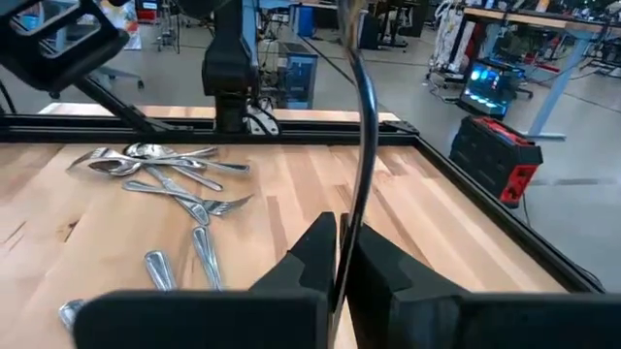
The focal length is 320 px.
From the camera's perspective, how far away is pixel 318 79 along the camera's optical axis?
3650mm

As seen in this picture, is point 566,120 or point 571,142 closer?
point 571,142

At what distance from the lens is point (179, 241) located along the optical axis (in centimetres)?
34.5

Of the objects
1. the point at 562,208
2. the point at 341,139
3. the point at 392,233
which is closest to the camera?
the point at 392,233

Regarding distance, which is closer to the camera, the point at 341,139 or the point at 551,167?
the point at 341,139

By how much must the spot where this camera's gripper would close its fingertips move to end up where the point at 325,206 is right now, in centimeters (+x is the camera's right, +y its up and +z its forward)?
(1.2, -2.8, 32.3)

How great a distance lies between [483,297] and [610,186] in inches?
116.10

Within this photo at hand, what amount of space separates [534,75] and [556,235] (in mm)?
2147

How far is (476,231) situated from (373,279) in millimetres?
414

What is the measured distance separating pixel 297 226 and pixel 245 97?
0.265 metres

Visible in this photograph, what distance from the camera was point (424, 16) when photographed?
514.0cm

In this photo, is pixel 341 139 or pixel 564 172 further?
pixel 564 172

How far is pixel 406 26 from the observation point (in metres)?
5.117

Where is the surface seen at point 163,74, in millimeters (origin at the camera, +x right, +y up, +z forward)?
(-1405, 946, 3029)

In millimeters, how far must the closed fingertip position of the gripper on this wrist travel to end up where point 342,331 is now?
208

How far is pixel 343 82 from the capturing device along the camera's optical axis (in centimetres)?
361.7

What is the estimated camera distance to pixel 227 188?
441 mm

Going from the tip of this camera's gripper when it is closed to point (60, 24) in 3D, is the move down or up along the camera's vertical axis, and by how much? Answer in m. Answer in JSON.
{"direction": "up", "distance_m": 0.068}

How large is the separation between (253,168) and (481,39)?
376.2 cm

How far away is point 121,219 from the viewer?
1.197 ft

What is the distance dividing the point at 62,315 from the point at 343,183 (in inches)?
14.06

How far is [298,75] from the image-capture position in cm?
242.6

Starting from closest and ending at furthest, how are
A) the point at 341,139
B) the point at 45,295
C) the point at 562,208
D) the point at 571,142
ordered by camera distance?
the point at 45,295 → the point at 341,139 → the point at 562,208 → the point at 571,142

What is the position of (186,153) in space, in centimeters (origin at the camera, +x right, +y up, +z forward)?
(-19.4, 2.9, 49.9)

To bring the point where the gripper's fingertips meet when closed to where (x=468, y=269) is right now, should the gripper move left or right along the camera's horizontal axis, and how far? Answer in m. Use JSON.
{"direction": "right", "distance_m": 0.170}

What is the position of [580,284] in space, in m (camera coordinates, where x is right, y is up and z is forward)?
(0.298, -0.123, 0.342)

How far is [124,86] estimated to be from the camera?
8.655 feet
